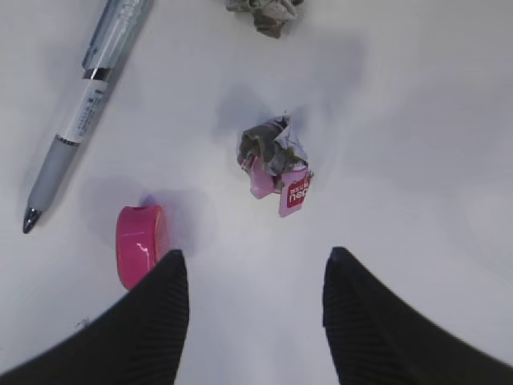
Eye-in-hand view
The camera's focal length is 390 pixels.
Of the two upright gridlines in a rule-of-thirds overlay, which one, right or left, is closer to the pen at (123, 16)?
Left
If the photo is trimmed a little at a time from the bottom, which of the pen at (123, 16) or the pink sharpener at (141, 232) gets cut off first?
The pink sharpener
